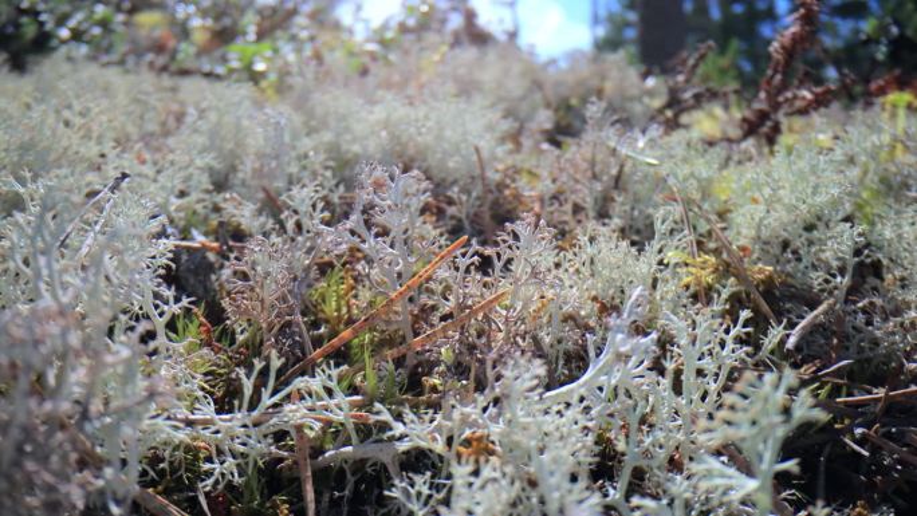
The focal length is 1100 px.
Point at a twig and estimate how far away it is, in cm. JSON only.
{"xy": [284, 412], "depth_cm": 17.9}
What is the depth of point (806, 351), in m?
0.213
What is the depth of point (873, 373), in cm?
21.3
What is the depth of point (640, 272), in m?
0.209
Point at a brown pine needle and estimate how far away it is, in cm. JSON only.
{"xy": [376, 312], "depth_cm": 20.0}
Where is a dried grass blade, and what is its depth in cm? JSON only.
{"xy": [738, 266], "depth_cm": 22.4}
